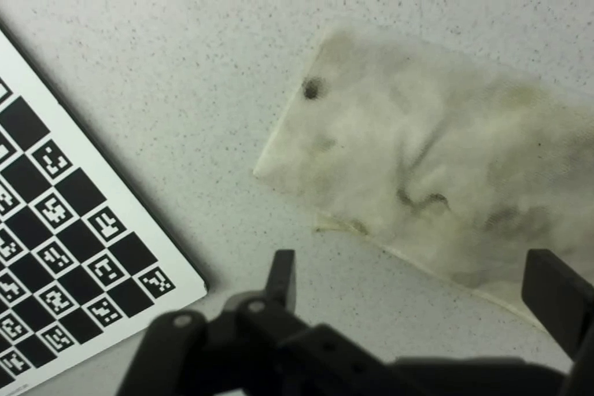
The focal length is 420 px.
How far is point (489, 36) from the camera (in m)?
0.273
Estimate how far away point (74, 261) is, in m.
0.346
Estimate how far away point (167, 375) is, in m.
0.089
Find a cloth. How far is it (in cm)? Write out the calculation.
Position in the image: (458, 161)
Opposite edges: (447, 278), (522, 73)
Size in pixels = sqrt((522 - 447)**2 + (278 - 73)**2) = 218 px
Physical size ~ 16.5 cm
Distance from the camera = focal length * physical size / size in pixels = 420 * 16.5 / 218 = 31.8 cm
